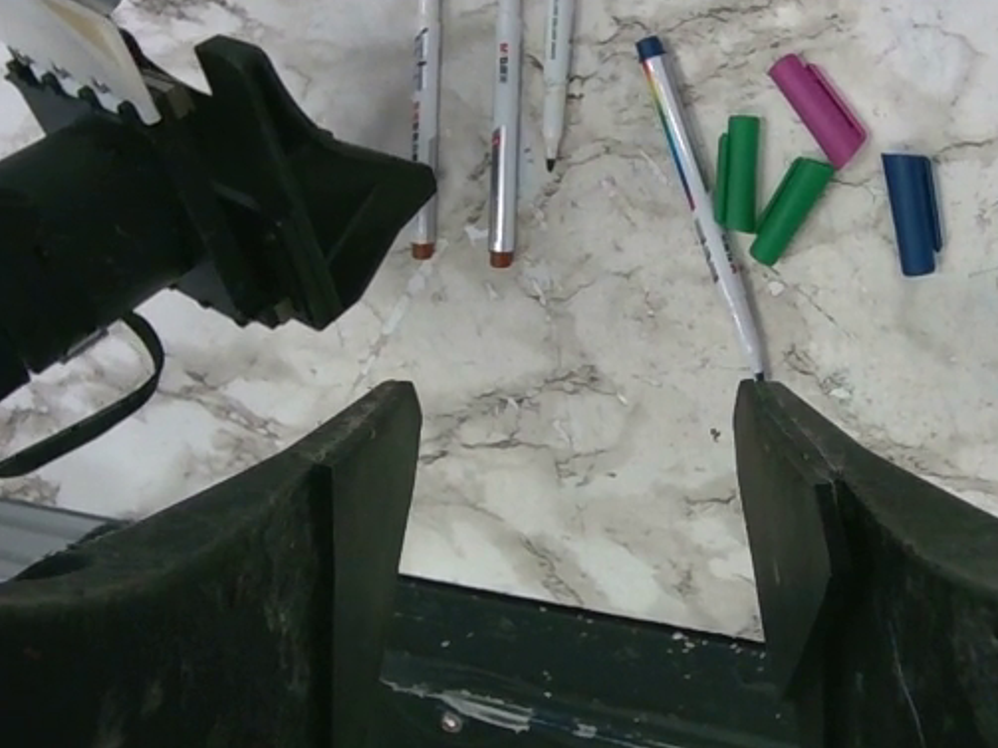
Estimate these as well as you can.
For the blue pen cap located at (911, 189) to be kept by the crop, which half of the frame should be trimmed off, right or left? left
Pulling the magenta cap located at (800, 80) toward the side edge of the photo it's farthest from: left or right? left
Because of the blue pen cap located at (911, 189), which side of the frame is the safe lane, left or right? left
